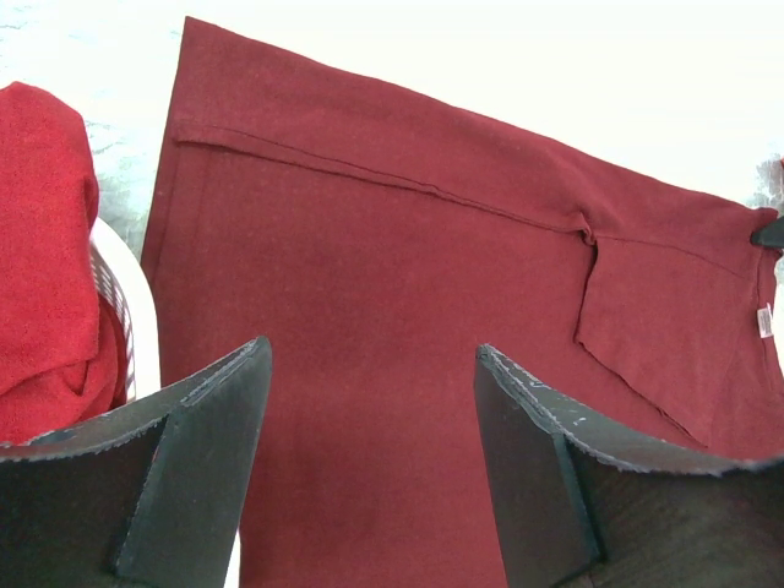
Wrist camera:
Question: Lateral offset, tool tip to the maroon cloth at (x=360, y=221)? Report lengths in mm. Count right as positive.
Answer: -19

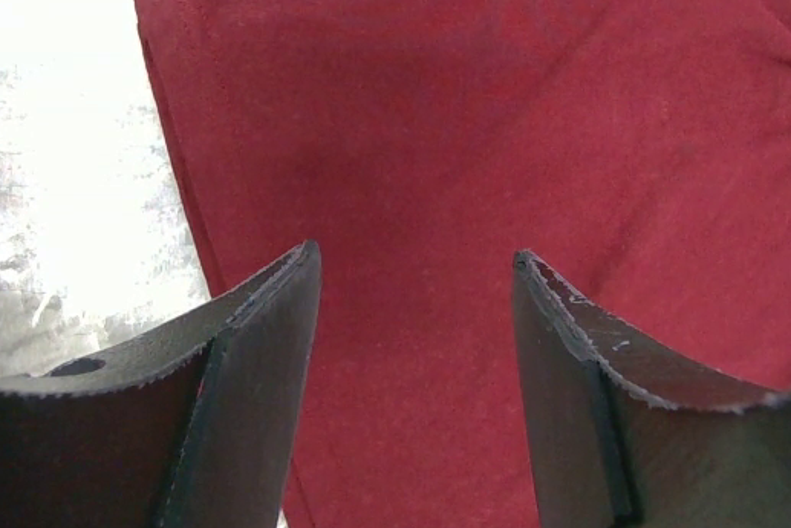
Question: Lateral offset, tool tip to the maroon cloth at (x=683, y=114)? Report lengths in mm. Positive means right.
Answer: +130

